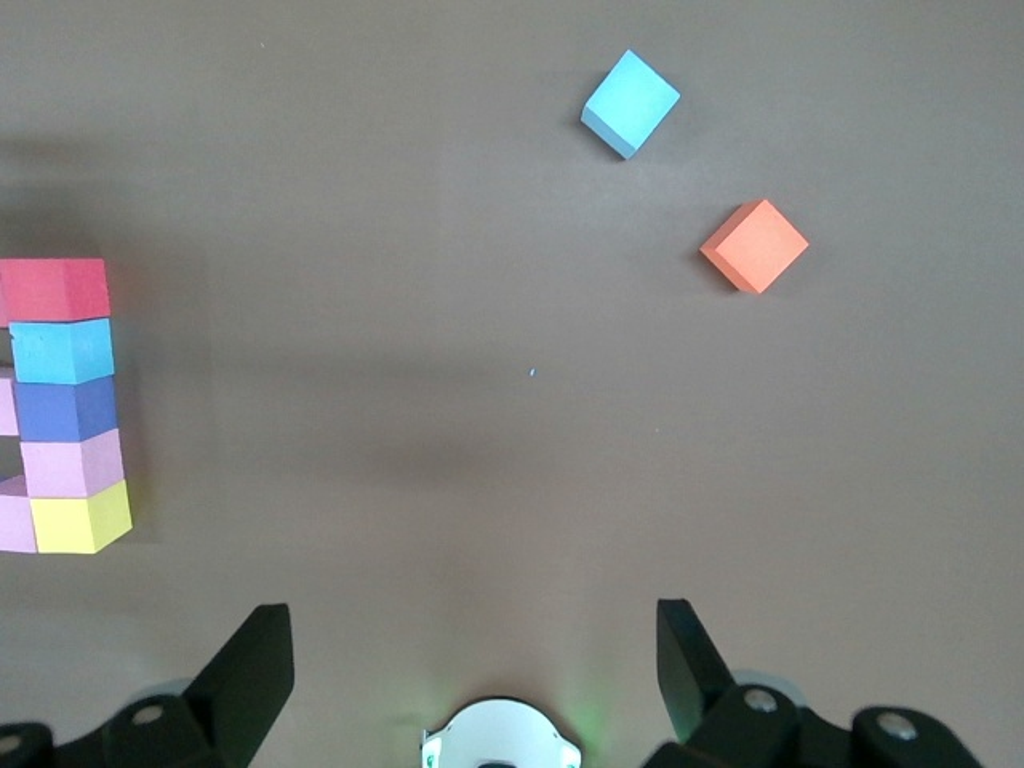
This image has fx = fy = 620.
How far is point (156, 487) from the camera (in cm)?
68.9
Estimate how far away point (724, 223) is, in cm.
61.0
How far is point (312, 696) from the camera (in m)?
0.737
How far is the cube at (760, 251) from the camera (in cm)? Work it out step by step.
Physical size ≈ 7.1 cm
Opposite edges: (728, 219), (782, 273)
Size in pixels = √((782 - 728)² + (273 - 219)²) = 76 px
Depth = focal length × physical size / size in pixels = 620 × 7.1 / 76 = 57.9 cm
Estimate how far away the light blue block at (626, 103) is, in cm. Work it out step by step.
Physical size ≈ 6.0 cm
Opposite edges: (602, 84), (655, 126)
Size in pixels = √((655 - 602)² + (126 - 84)²) = 68 px
Depth = focal length × physical size / size in pixels = 620 × 6.0 / 68 = 54.7 cm
